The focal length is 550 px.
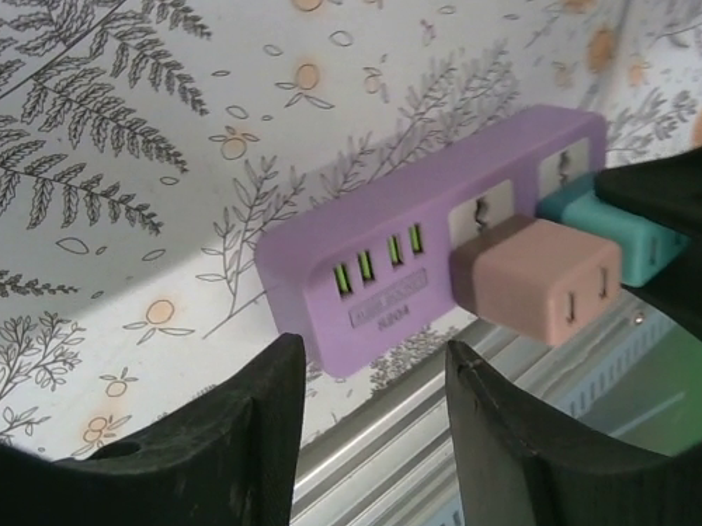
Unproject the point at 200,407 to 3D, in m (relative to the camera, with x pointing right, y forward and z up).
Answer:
(-0.026, 0.095, -0.025)

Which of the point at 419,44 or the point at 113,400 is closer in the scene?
the point at 113,400

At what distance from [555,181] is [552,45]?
68 millimetres

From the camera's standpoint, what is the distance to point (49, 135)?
14.4 centimetres

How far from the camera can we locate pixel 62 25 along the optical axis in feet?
0.454

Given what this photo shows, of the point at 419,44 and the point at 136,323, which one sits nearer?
the point at 136,323

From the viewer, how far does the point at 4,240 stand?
145 millimetres

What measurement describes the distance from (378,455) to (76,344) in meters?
0.153

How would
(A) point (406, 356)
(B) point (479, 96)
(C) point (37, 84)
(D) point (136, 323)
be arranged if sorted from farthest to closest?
(A) point (406, 356), (B) point (479, 96), (D) point (136, 323), (C) point (37, 84)

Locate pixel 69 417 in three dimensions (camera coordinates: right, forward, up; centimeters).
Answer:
(-8.6, 16.8, -4.7)

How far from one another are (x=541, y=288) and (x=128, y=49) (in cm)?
13.6

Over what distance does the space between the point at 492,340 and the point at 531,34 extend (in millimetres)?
149

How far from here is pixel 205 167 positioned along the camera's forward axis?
0.170m

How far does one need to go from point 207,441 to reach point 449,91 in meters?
0.178

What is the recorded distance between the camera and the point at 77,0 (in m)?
0.139

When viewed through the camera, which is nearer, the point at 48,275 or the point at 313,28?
the point at 48,275

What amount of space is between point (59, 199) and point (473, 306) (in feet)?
0.443

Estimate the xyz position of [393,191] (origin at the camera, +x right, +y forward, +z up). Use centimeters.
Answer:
(1.6, 19.7, 2.5)

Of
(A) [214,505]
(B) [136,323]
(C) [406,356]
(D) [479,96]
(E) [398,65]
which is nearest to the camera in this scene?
(A) [214,505]

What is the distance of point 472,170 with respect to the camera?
7.88 inches

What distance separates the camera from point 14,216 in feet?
0.474

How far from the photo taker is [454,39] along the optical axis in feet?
0.690

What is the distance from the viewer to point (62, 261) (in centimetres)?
15.4
